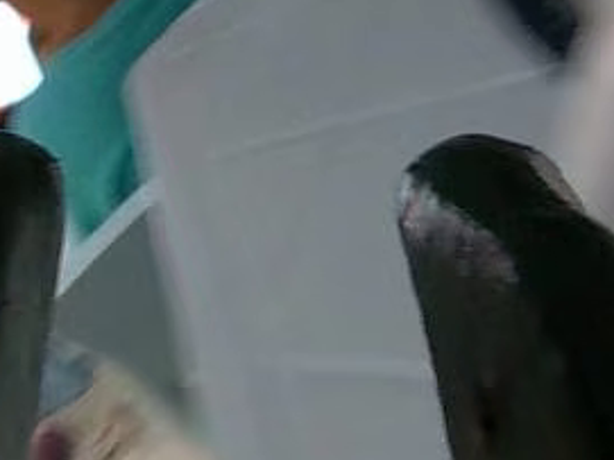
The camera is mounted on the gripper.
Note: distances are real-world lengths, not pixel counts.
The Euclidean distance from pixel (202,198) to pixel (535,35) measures 190 millimeters.
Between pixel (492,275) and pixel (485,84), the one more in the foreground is pixel (492,275).
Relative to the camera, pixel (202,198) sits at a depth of 445 millimeters.
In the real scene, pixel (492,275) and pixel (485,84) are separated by 256 millimeters, point to point.
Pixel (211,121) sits 510 millimeters from the camera.
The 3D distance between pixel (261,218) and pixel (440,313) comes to 292 millimeters.
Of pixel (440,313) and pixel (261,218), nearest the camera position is pixel (440,313).
